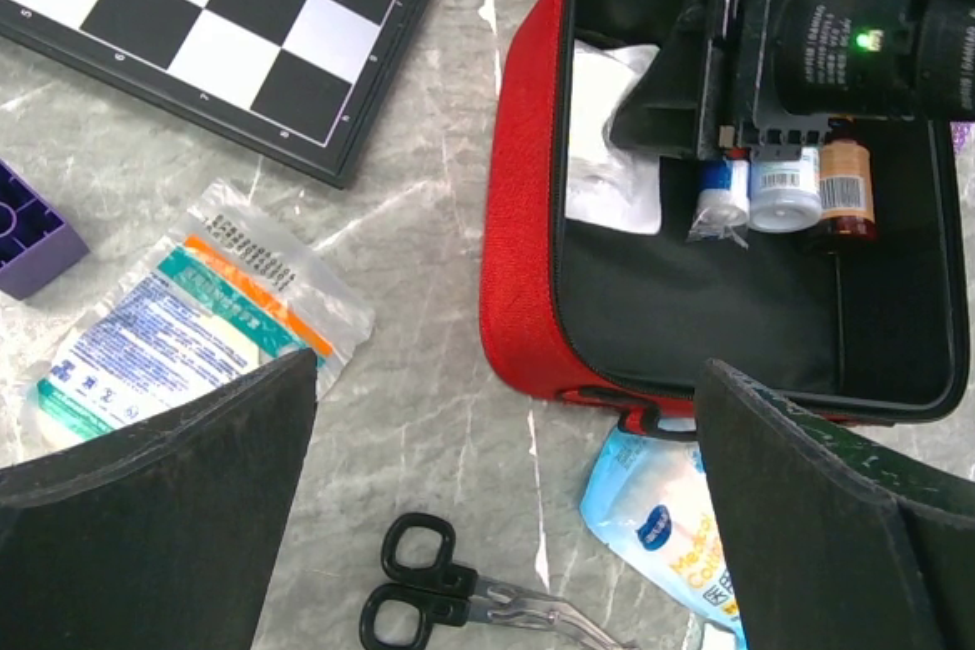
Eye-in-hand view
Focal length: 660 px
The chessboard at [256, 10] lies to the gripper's left.
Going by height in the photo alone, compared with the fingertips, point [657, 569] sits lower.
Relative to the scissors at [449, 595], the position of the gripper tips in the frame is higher.
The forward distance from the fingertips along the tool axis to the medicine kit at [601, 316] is 5.4 in.
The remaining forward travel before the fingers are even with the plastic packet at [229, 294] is 3.9 in.
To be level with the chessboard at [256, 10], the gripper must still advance 8.1 in.
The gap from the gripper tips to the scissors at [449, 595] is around 7.7 in.
